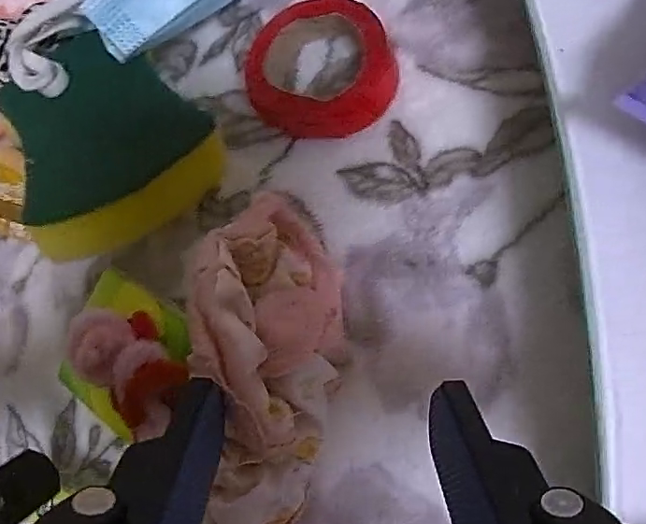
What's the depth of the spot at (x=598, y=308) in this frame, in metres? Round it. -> 0.14 m.
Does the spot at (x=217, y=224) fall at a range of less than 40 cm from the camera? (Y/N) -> Y
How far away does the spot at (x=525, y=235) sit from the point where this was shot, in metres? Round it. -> It's 0.16 m away.
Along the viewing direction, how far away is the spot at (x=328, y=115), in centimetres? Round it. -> Depth: 18 cm.
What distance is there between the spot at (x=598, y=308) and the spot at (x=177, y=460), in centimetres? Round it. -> That's roughly 11 cm.
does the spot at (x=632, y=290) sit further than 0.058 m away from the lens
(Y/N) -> Y
